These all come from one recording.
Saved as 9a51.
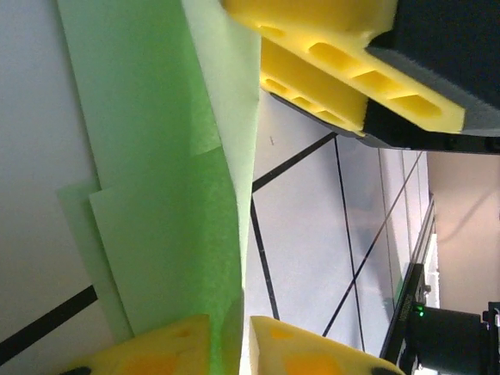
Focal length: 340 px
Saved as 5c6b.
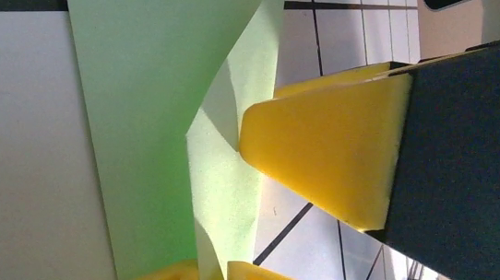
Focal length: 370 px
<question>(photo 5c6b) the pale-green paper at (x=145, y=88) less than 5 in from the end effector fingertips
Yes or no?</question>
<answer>Yes</answer>
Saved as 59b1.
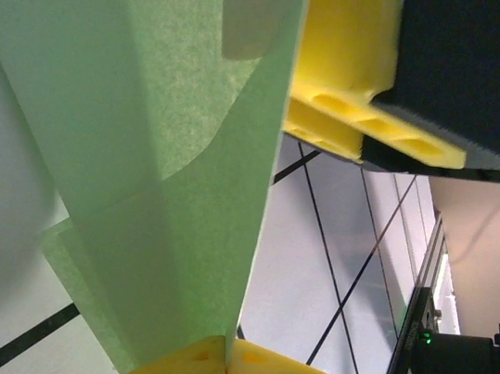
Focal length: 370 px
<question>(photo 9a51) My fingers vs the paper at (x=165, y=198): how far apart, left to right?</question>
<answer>0.7 in to the left or so.</answer>
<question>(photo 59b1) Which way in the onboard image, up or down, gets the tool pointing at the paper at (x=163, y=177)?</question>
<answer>Up, as the camera sees it.</answer>
